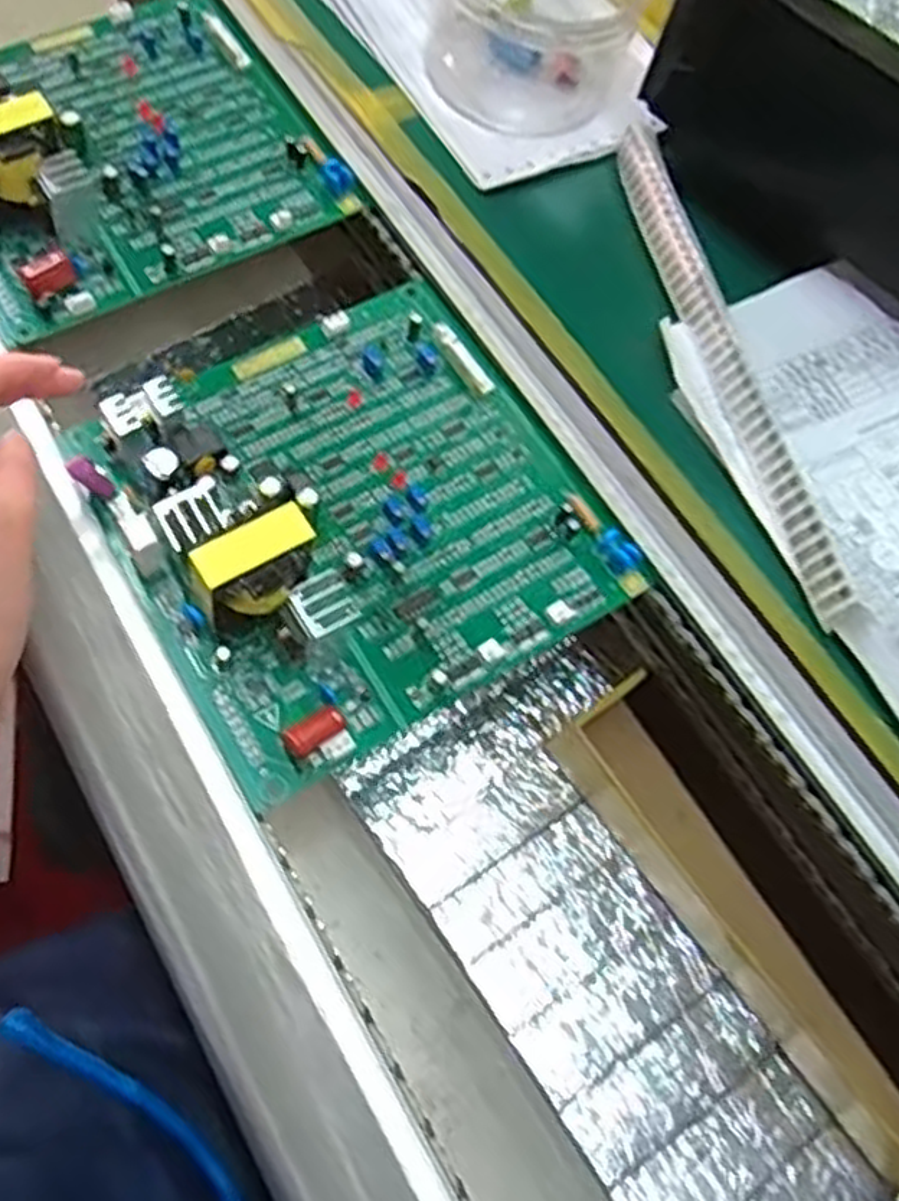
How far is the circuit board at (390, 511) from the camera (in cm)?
36.4
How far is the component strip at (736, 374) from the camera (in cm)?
39.8
